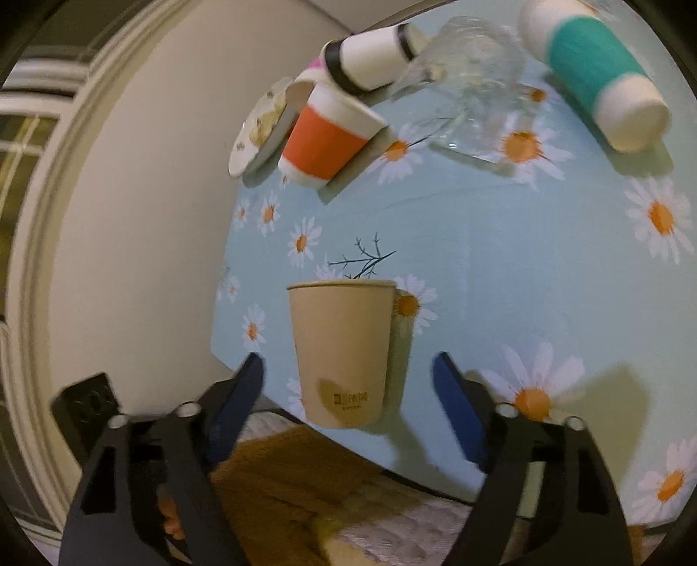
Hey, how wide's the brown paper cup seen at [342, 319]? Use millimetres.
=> Roughly 55 mm.
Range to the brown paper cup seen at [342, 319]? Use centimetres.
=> Roughly 14.3 cm.
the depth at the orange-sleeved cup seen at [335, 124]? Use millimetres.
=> Roughly 188 mm.
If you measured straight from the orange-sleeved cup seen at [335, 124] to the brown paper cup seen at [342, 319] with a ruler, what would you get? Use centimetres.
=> Roughly 15.7 cm.
